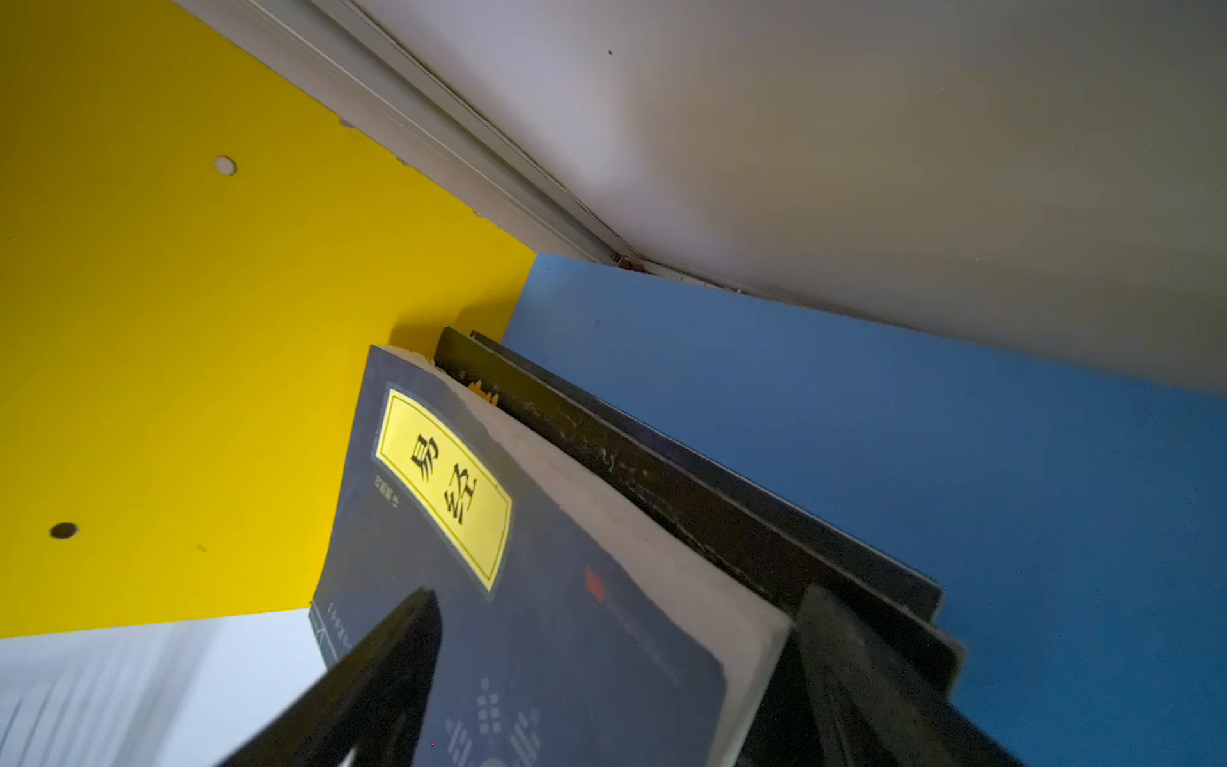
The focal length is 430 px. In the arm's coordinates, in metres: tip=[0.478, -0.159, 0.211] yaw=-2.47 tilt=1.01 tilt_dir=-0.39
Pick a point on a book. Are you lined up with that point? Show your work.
Book: pixel (611, 650)
Spot straight below the gripper: (615, 615)
Error right in the image ~ -0.002 m
Error up in the image ~ -0.006 m
Image right, in the arm's axes = (cos(yaw), sin(yaw)) = (cos(-2.47), sin(-2.47)) = (-0.783, -0.622)
Image up, in the arm's axes = (-sin(yaw), cos(yaw)) = (0.622, -0.783)
Move = error right * image right + error up * image up = -0.002 * (-0.783, -0.622) + (-0.006) * (0.622, -0.783) = (-0.002, 0.006) m
Target = tip + move = (0.478, -0.159) + (-0.002, 0.006) = (0.476, -0.153) m
Length of the move = sqrt((-0.002)**2 + 0.006**2) = 0.006 m
Lined up (within 0.02 m)? 0.006 < 0.02, so yes
